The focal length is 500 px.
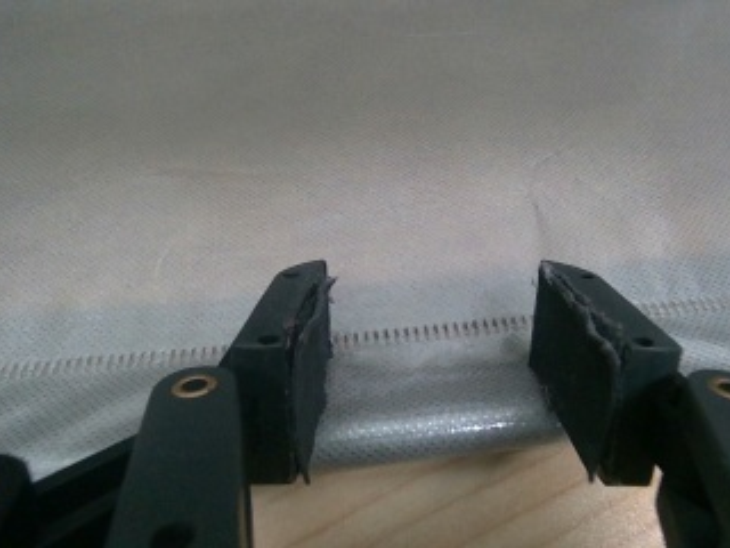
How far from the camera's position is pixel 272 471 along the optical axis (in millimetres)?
71

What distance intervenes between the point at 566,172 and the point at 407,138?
0.05m

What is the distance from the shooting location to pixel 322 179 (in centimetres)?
13.8

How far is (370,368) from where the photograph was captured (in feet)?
0.31

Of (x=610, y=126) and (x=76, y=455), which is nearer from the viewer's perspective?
(x=76, y=455)

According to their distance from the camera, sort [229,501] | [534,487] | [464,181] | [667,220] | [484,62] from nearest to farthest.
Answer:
[229,501] < [534,487] < [667,220] < [464,181] < [484,62]

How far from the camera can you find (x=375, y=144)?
5.64 inches

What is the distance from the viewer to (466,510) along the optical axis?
9.2cm

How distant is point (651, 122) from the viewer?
0.14 meters

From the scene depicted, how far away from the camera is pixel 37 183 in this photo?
0.458ft

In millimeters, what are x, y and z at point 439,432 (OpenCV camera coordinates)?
(15, 32, 98)

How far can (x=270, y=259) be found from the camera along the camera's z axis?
0.11 metres

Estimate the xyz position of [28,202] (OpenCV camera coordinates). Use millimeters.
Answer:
(-91, -20, 137)

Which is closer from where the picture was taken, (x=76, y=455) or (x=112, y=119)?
(x=76, y=455)

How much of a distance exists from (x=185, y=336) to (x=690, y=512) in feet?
0.29

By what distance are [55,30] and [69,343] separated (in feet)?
0.44

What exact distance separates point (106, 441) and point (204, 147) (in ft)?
0.29

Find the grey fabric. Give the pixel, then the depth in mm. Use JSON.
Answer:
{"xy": [382, 160], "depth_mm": 140}
